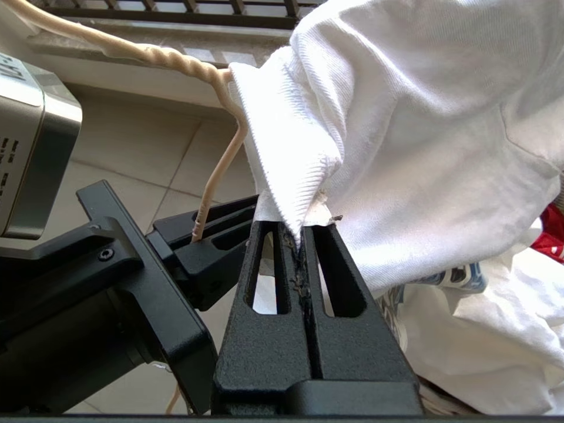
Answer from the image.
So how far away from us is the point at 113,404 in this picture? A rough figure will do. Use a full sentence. The camera depth at the point at 113,404 is 93 cm.
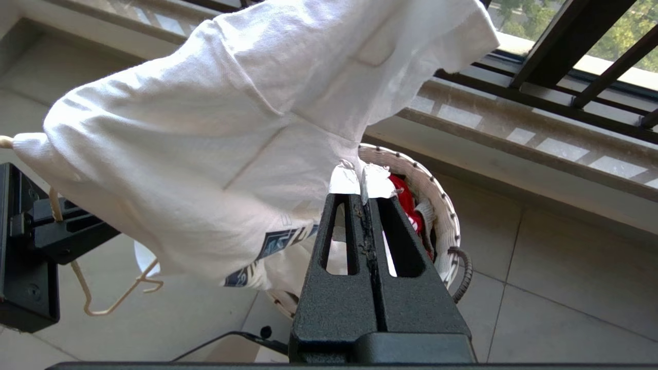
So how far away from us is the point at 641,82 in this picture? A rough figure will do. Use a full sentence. The camera depth at the point at 641,82 is 66 cm.
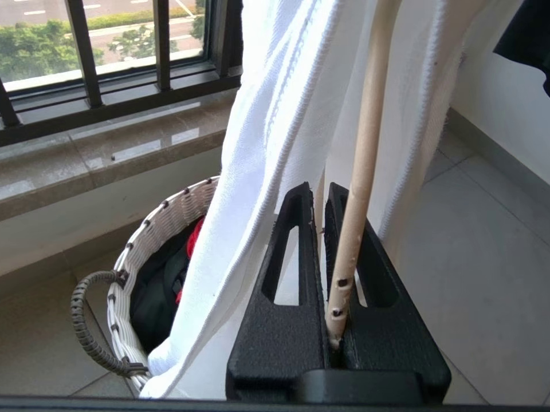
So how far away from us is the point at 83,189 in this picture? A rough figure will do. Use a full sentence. The camera depth at the point at 83,189 is 66 cm.
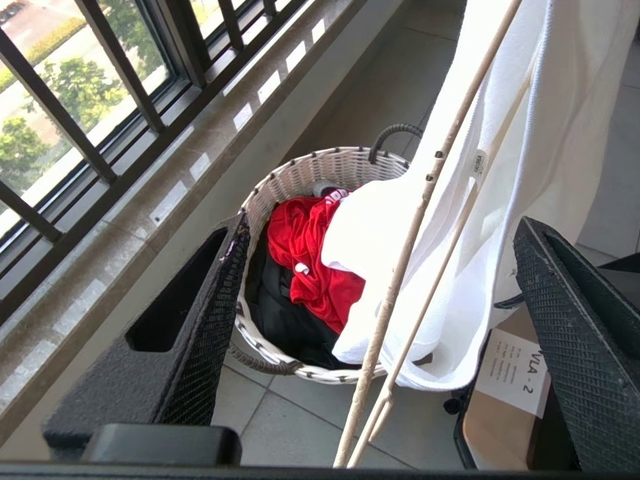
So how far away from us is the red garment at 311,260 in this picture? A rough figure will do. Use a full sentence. The camera depth at the red garment at 311,260 is 64 cm.
